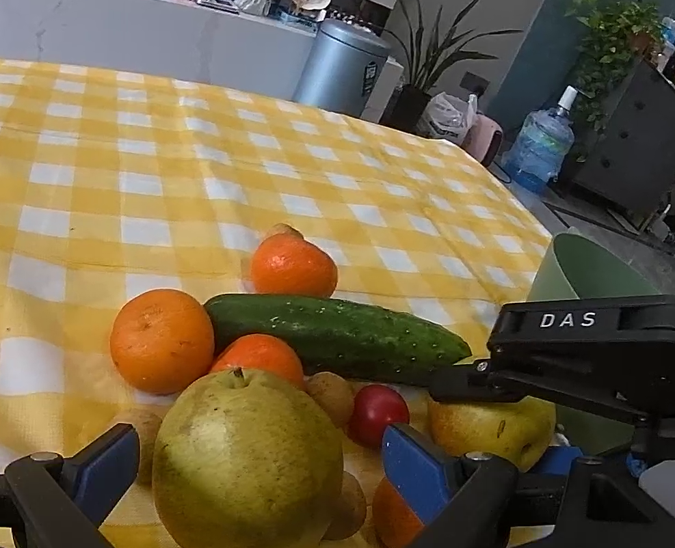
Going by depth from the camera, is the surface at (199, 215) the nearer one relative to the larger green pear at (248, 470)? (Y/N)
N
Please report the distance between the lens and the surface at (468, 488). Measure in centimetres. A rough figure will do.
9 cm
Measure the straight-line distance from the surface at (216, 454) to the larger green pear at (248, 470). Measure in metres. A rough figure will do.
0.01 m
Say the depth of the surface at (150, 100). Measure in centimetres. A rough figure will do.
47 cm
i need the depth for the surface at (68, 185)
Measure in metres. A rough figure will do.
0.32 m
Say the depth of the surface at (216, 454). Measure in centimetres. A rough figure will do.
13 cm
